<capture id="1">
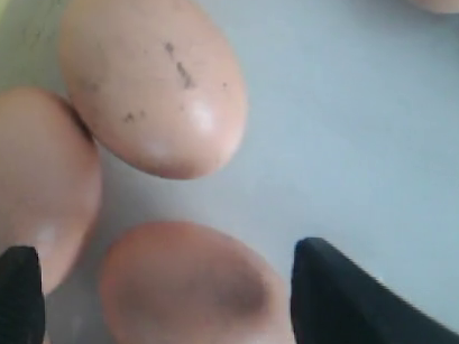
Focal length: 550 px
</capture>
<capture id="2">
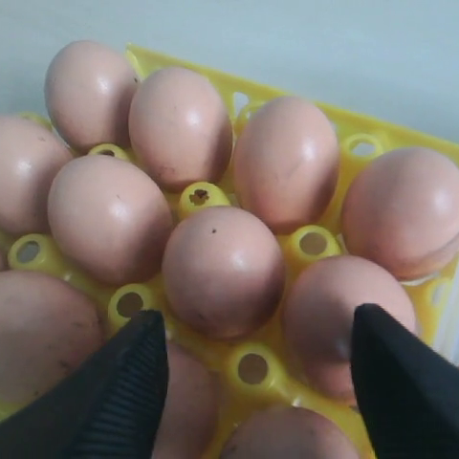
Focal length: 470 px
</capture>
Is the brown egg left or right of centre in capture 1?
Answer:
left
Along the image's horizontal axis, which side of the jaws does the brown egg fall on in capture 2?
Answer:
right
